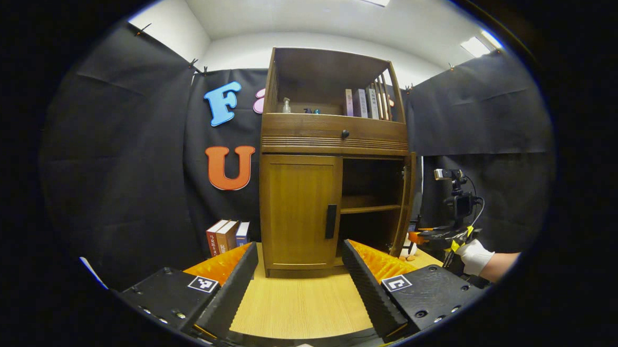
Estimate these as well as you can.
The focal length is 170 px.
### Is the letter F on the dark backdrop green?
No, the letter F is blue.

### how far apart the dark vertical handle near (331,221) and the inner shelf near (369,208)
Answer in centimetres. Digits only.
16.1

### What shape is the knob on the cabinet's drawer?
The drawer knob is round.

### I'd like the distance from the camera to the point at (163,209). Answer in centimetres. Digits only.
63.5

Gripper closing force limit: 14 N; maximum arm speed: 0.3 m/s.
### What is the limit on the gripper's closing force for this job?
The gripper's closing force is limited to 14 N.

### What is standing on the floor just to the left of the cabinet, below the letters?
It is a small group of upright books.

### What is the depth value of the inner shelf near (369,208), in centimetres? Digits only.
58.9

